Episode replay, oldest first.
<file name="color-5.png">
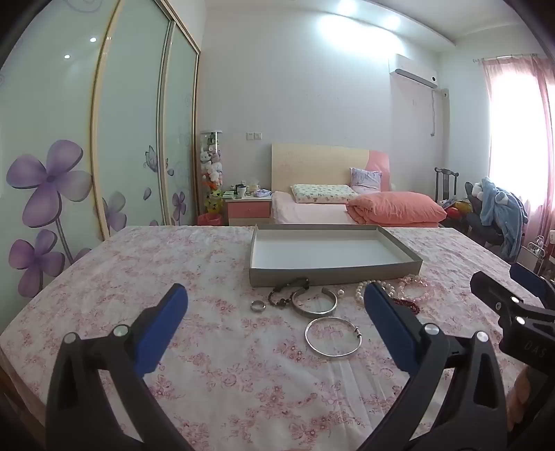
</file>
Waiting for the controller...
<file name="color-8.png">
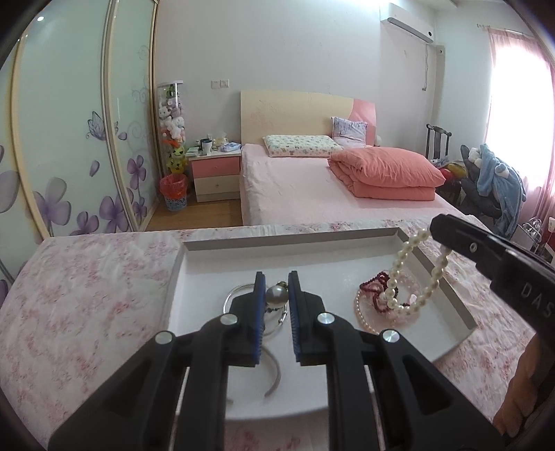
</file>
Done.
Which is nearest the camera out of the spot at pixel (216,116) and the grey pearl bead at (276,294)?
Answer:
The grey pearl bead at (276,294)
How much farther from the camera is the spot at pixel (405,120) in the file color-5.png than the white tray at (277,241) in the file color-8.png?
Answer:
196.7 cm
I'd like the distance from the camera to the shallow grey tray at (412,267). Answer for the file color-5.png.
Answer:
About 33.8 cm
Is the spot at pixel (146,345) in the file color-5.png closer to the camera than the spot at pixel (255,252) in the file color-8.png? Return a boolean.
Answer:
True
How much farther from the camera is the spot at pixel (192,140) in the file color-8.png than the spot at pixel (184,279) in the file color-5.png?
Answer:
157.4 cm
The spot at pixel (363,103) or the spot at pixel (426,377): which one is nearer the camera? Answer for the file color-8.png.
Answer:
The spot at pixel (426,377)
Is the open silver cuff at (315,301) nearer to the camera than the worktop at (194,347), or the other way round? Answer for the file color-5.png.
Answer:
The worktop
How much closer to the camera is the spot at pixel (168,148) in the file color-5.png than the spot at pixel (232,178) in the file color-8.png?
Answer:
33.5 cm
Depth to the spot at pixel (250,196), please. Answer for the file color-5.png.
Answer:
About 220.7 cm
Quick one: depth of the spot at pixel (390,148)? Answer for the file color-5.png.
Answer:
About 237.4 cm
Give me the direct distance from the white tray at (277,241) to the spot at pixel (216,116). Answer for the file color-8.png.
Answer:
About 200.1 cm
